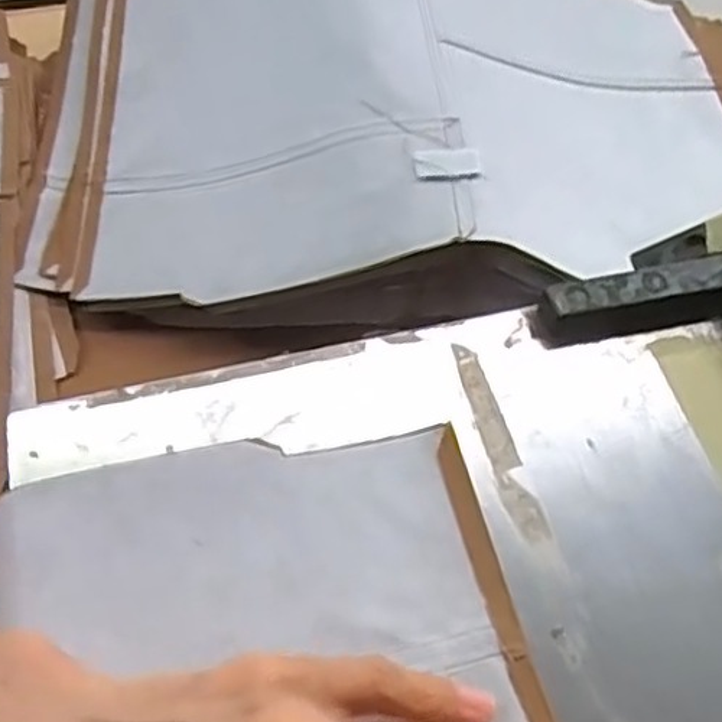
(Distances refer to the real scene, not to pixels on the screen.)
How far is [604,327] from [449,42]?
261mm

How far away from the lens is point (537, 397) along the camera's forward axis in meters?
0.34

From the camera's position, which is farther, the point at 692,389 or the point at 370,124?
the point at 370,124

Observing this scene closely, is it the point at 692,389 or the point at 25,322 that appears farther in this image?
the point at 25,322

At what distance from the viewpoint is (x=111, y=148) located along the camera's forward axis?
0.52m

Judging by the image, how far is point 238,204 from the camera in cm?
47.7

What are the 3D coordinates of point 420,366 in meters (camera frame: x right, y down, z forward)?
(0.022, 0.002, 0.340)

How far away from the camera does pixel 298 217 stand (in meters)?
0.46

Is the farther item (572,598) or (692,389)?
(692,389)

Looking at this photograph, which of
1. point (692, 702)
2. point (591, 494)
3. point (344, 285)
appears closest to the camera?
point (692, 702)

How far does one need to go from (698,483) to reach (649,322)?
66 mm

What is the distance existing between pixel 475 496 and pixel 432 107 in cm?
24.4

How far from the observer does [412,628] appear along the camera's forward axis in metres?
0.29

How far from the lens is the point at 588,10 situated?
61.6 cm

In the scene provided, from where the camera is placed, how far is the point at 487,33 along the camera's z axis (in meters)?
0.56

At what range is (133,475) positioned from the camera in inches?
12.16

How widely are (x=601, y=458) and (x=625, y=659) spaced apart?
0.225 ft

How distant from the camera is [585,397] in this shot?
34.2 centimetres

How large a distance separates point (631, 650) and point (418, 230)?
8.23 inches

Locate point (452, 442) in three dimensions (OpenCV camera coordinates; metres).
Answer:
(0.032, 0.029, 0.324)

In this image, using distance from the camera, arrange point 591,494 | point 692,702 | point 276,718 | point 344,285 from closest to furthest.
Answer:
point 276,718 → point 692,702 → point 591,494 → point 344,285

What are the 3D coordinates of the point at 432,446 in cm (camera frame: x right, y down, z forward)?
(2.5, 3.0, 32.4)

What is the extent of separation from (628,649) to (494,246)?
0.645 feet
